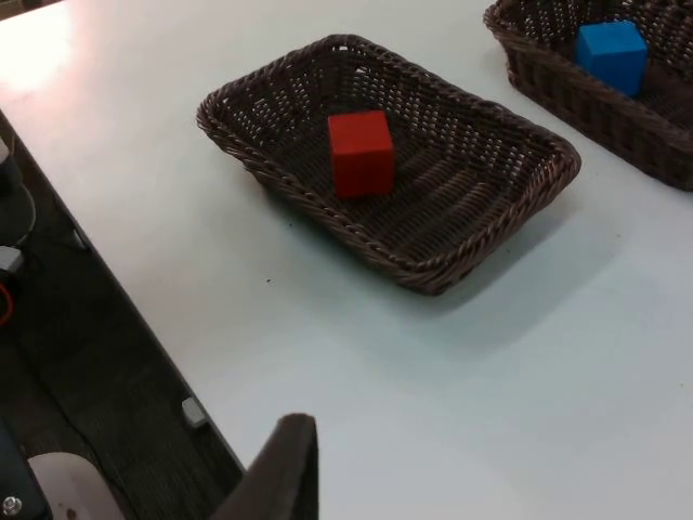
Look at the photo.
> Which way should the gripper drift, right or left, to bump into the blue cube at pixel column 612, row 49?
Right
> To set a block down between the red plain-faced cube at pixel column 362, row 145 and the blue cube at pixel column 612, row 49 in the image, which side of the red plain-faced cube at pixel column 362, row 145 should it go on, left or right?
Right
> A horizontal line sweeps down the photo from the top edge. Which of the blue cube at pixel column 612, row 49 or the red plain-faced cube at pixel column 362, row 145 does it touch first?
The blue cube
